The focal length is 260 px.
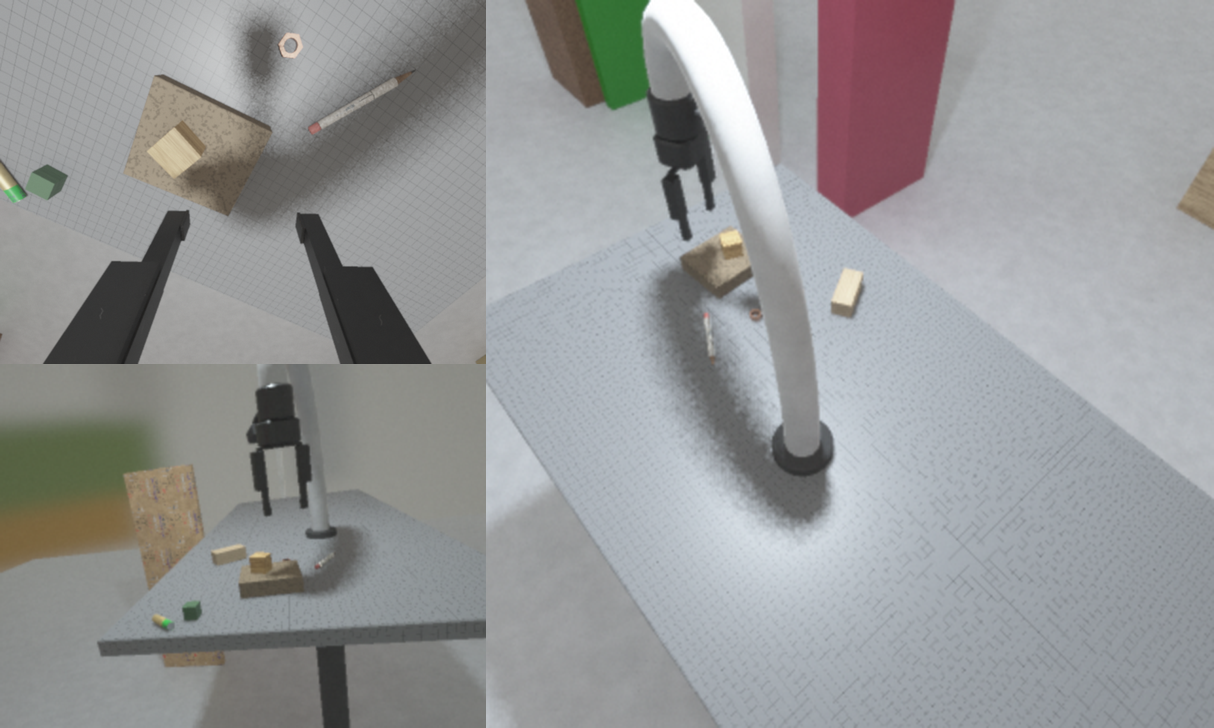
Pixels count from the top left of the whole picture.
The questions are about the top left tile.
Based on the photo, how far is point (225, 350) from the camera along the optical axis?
1.830m

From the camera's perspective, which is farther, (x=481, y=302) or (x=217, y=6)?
(x=481, y=302)

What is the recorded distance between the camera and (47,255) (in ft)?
4.914

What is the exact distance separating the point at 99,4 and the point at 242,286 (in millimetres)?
355

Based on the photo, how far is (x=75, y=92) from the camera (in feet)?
0.867

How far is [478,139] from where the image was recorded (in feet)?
0.931

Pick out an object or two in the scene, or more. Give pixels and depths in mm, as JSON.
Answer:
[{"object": "battery", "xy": [10, 186], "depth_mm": 293}, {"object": "box", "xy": [214, 129], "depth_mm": 248}, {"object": "block", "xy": [46, 182], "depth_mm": 278}, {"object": "nut", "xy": [297, 42], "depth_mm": 238}, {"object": "pen", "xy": [358, 102], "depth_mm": 260}, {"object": "cube", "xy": [178, 149], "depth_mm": 222}]

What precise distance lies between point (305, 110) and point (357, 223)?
15.7cm

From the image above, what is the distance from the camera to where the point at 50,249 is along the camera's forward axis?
1483 mm

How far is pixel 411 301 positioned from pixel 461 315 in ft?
6.194

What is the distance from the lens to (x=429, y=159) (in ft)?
0.962

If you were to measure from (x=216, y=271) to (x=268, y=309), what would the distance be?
10.3 cm

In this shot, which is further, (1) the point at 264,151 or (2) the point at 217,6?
(1) the point at 264,151

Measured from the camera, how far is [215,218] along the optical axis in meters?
0.324

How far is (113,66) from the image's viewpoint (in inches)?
10.03

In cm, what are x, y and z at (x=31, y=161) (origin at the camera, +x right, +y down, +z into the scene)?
(-23.5, -2.3, 29.4)

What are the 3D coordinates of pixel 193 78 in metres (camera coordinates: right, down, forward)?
(-0.048, -0.102, 0.259)

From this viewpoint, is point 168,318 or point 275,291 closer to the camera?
point 275,291
